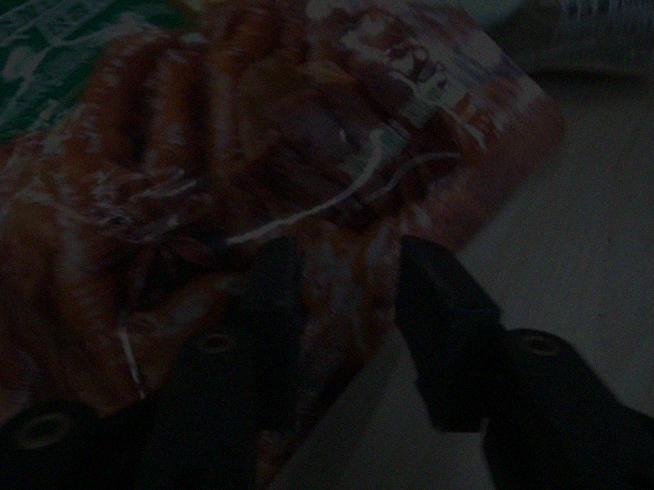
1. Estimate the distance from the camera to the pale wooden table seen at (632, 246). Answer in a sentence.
The pale wooden table seen at (632, 246) has a depth from the camera of 5.0 inches.
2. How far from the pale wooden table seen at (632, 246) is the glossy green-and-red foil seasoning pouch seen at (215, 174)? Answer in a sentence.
In the real scene, the glossy green-and-red foil seasoning pouch seen at (215, 174) and the pale wooden table seen at (632, 246) are separated by 4.5 inches, point to point.
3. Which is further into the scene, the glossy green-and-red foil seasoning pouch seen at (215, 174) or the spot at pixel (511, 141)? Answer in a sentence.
Comparing the glossy green-and-red foil seasoning pouch seen at (215, 174) with the spot at pixel (511, 141), the object at greater depth is the spot at pixel (511, 141).
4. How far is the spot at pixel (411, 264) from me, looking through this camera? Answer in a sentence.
In this image, the depth of the spot at pixel (411, 264) is roughly 3.3 inches.
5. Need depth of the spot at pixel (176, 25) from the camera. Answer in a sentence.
The distance from the camera to the spot at pixel (176, 25) is 4.0 inches.
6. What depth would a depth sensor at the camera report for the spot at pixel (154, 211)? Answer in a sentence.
The scene depth at the spot at pixel (154, 211) is 3.5 inches.
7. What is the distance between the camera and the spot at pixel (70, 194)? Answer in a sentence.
In this image, the depth of the spot at pixel (70, 194) is roughly 3.6 inches.
